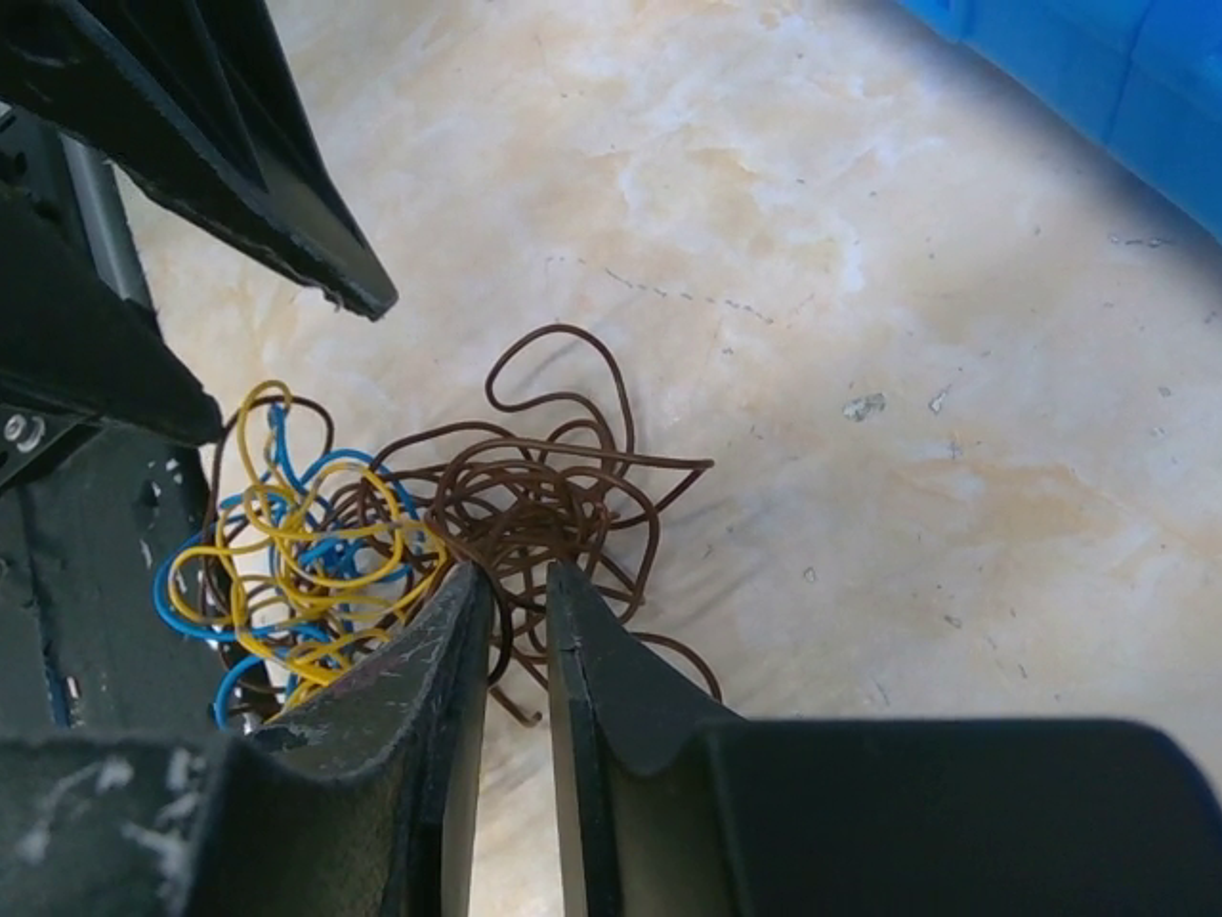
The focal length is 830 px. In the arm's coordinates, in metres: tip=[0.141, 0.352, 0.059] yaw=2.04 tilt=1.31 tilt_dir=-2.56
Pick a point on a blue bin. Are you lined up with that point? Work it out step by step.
Blue bin: pixel (1201, 85)
Spot straight below the gripper: (606, 631)
Offset right in the image ≈ 0.118 m
Offset up in the image ≈ 0.062 m
Image right, in the arm's axes = (cos(yaw), sin(yaw)) = (cos(2.04), sin(2.04)) = (-0.452, 0.892)
Image up, in the arm's axes = (-sin(yaw), cos(yaw)) = (-0.892, -0.452)
Move = offset right × image right + offset up × image up = 0.118 × (-0.452, 0.892) + 0.062 × (-0.892, -0.452) = (-0.109, 0.077) m
Target = tip + move = (0.141, 0.352) + (-0.109, 0.077) = (0.032, 0.429) m
Distance to move = √((-0.109)² + 0.077²) = 0.133 m
Lined up (within 0.02 m)? 0.133 ≥ 0.02, so no
